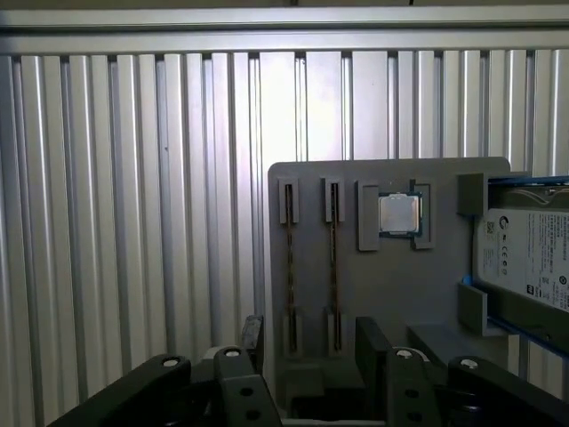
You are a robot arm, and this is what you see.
Which sits in front relative to the camera, the grey holder at (391, 294) or the spot at (540, 409)?
a: the spot at (540, 409)
b: the grey holder at (391, 294)
a
how far away is the processor chip at (400, 216) from the camera in this shot
a: 57.5 centimetres
b: 14.4 centimetres
c: 28.8 centimetres
c
how far away is the spot at (164, 62) from the camera in this shot
a: 7.2 centimetres
b: 29.3 centimetres
c: 3.6 centimetres
d: 14.5 centimetres
b
Guess how far the spot at (228, 98) is from the lens.
a: 55.4 centimetres
b: 29.5 centimetres
b
Depth estimate for the spot at (126, 287), please.
a: 30.3 centimetres
b: 15.2 centimetres
a
Report the depth value at the spot at (68, 97).
a: 54.1 centimetres
b: 29.6 centimetres
b
From the camera, how far is the spot at (264, 162)?
a: 29.7 centimetres
b: 10.7 centimetres
c: 21.1 centimetres
d: 15.0 centimetres
a
